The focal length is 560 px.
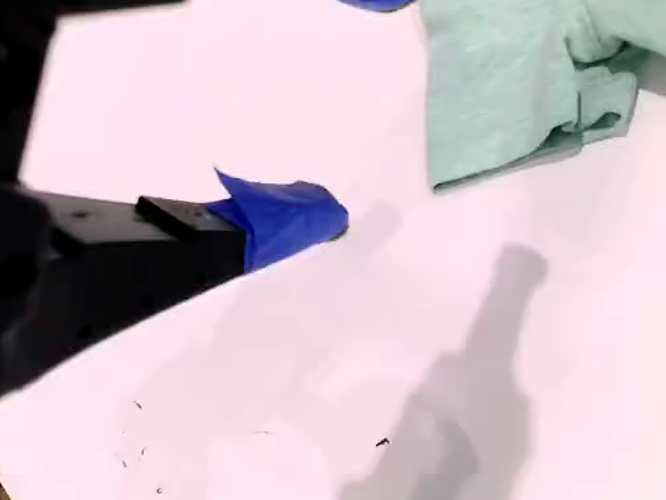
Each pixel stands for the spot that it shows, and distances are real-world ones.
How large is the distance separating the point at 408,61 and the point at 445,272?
0.088 metres

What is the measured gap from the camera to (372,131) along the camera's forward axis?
20.5 cm

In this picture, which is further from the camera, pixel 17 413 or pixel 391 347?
pixel 17 413

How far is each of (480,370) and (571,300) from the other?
0.110ft

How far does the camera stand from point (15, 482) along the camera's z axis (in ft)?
0.963

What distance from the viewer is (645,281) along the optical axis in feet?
0.435

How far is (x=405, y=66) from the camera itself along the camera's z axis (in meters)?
0.200

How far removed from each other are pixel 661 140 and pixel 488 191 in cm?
4.8

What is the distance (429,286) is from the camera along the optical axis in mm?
175

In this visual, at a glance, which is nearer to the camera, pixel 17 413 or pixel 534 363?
pixel 534 363

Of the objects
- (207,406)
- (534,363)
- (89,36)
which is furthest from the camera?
(89,36)

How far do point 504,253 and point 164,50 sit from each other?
25.3 cm

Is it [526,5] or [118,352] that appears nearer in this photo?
[526,5]

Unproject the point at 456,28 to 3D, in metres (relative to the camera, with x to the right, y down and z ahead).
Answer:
(0.041, -0.080, 0.182)

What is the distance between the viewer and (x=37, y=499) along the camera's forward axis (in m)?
0.282

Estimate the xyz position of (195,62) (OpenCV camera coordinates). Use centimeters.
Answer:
(-7.0, -10.7, 30.2)

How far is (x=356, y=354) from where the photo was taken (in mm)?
189

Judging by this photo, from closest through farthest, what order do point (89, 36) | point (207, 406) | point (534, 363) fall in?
point (534, 363) → point (207, 406) → point (89, 36)

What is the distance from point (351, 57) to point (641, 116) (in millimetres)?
118

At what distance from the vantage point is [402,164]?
0.192m

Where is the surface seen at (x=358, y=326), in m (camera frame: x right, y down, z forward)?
(0.009, 0.028, 0.191)

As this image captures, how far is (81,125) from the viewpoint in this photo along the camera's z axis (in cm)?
37.0

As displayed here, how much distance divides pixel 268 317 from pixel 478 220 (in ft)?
0.311
